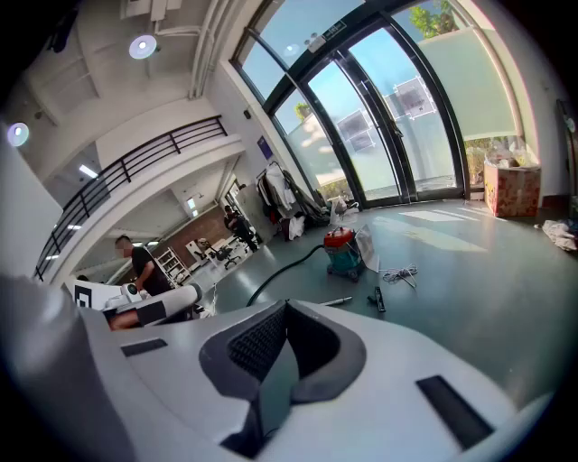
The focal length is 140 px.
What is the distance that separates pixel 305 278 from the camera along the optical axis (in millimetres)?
1515

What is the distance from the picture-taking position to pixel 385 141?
1.37 m

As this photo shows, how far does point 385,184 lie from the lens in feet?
5.73

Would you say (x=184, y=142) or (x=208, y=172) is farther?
(x=208, y=172)

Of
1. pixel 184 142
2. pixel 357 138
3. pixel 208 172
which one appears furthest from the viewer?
pixel 208 172

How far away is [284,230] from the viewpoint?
2.69 metres

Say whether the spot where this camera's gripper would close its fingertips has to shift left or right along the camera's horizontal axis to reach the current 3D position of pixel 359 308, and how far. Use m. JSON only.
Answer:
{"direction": "right", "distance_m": 0.538}

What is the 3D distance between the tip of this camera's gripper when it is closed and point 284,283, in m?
1.62

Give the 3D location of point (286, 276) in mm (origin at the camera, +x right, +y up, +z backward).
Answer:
(-29, -563, -1719)

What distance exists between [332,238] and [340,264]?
10.07 inches

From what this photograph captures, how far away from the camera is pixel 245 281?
2.13m

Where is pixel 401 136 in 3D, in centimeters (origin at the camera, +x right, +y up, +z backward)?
(139.5, 120.0, -119.0)

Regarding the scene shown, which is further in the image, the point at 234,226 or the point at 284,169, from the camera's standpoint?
the point at 234,226

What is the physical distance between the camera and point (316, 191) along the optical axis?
9.262 ft

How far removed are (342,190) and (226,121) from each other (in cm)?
331.6

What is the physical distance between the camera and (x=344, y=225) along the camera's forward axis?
2.13 m

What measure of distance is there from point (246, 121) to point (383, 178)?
285.4 cm

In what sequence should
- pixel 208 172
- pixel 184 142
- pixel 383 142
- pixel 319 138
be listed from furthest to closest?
pixel 208 172, pixel 184 142, pixel 319 138, pixel 383 142

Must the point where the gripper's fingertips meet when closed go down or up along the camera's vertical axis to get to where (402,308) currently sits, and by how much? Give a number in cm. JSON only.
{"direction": "down", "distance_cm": 44.9}

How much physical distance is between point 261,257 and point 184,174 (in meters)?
2.35

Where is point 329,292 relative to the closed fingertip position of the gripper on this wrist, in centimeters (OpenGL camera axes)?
(37.5, -49.4, -105.8)

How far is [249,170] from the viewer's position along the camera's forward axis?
10.936ft

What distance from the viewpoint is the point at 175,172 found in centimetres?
215.0

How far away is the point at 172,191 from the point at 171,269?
4347 mm

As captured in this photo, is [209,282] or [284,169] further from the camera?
[209,282]

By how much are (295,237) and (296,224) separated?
0.28 m

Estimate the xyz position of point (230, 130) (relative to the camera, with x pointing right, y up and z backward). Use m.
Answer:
(-1.460, 2.585, -2.792)
